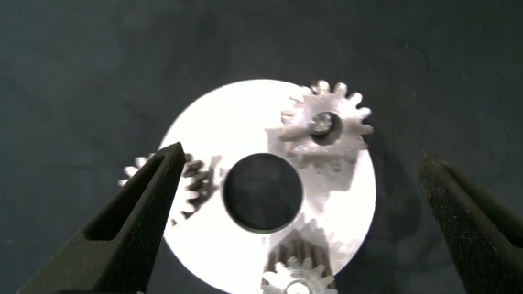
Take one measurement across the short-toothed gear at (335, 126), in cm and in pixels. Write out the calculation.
Physical size ≈ 4.2 cm
Edge pixels: (284, 125), (372, 128)
Size in the image = √((372 − 284)² + (128 − 125)²) = 88 px
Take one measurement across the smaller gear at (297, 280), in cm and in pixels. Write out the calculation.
Physical size ≈ 3.8 cm
Edge pixels: (264, 279), (334, 283)
Size in the image = √((334 − 264)² + (283 − 279)²) = 70 px
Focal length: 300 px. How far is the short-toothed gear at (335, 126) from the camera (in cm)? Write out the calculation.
Distance from the camera = focal length × physical size ÷ size in the image = 300 × 4.2 ÷ 88 = 14.3 cm
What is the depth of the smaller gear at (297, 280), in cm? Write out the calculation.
Distance from the camera = focal length × physical size ÷ size in the image = 300 × 3.8 ÷ 70 = 16.3 cm
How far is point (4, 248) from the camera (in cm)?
20.6
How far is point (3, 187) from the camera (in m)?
0.20
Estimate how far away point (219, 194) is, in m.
0.18
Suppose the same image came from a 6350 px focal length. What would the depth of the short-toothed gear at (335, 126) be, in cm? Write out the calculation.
Distance from the camera = focal length × physical size ÷ size in the image = 6350 × 4.2 ÷ 88 = 303.1 cm
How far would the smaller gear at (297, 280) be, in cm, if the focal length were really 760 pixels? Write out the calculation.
Distance from the camera = focal length × physical size ÷ size in the image = 760 × 3.8 ÷ 70 = 41.3 cm
